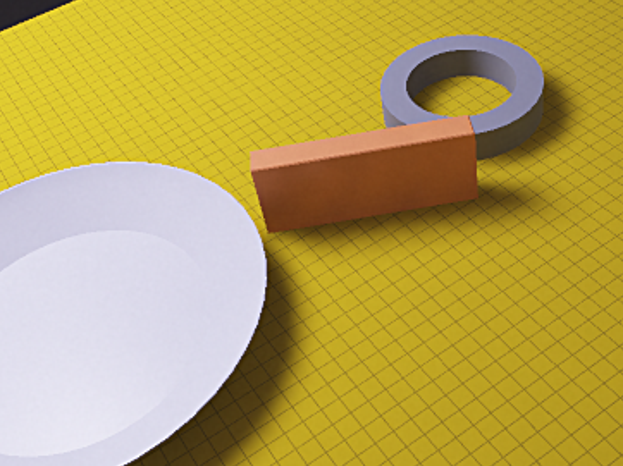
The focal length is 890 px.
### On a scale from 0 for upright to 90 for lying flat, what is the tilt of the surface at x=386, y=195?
0°

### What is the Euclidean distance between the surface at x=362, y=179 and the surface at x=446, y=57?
15.0 cm

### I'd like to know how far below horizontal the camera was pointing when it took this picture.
46°

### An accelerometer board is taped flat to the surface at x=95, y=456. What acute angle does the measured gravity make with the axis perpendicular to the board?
33°

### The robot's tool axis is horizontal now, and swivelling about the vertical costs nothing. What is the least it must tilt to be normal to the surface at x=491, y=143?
0°

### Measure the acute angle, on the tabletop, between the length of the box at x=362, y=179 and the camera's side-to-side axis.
4°

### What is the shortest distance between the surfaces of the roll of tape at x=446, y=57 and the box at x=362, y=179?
1.7 cm

